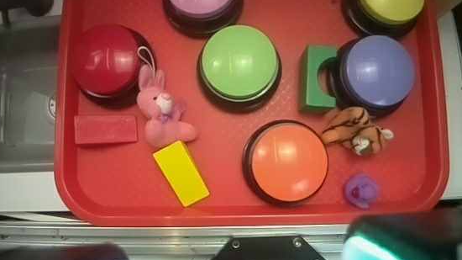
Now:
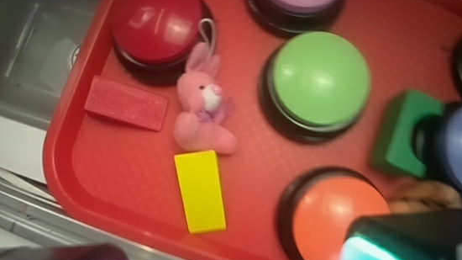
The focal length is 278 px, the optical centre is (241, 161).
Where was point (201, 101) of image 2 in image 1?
[157, 108]
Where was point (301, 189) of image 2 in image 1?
[253, 147]
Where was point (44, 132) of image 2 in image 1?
[51, 172]
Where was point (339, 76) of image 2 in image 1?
[252, 55]
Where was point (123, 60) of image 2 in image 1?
[91, 97]
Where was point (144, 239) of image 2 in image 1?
[152, 223]
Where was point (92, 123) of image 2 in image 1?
[85, 152]
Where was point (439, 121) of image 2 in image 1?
[339, 62]
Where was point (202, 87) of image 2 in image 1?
[155, 98]
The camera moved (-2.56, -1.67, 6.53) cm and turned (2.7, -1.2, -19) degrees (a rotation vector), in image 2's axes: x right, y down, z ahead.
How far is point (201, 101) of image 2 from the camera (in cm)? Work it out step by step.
Same point in image 1: (157, 108)
Lens distortion: small
Corrected for the turn = (157, 108) rotated by (-2.7, 1.2, 19) degrees = (183, 98)
Disparity in x = 183 - 201 = -18 px
Pixels from centre = 183 - 241 = -58 px
Depth = (focal length · move right - pixels from centre · move ahead) / disparity = (278 · (-2.56) - (-58) · 6.53) / (-18) = (-711.68 - (-378.74)) / (-18) = -332.94 / (-18) = 18.5 cm
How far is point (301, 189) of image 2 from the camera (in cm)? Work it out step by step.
Same point in image 1: (253, 147)
Lens distortion: small
Corrected for the turn = (253, 147) rotated by (-2.7, 1.2, 19) degrees = (260, 165)
Disparity in x = 260 - 301 = -41 px
Pixels from centre = 260 - 241 = 19 px
Depth = (focal length · move right - pixels from centre · move ahead) / disparity = (278 · (-2.56) - 19 · 6.53) / (-41) = (-711.68 - 124.07) / (-41) = -835.75 / (-41) = 20.4 cm
